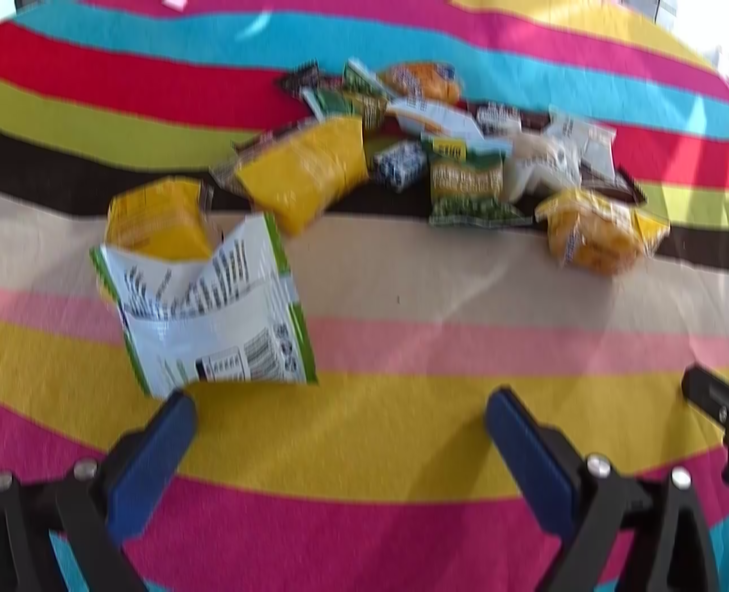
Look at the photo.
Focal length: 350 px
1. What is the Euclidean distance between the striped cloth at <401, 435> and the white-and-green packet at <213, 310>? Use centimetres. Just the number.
7.1
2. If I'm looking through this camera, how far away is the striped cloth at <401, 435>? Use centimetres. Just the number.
10.9
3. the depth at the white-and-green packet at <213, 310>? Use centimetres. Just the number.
9.2
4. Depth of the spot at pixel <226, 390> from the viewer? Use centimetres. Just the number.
11.5
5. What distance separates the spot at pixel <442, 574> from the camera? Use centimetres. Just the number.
8.1
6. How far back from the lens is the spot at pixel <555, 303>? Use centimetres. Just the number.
14.4
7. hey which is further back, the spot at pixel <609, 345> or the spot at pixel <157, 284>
spot at pixel <609, 345>
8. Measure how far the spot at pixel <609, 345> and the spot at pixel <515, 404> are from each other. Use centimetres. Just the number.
7.7
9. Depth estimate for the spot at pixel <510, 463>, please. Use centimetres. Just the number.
9.0
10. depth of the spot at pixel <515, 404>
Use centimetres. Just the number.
9.6
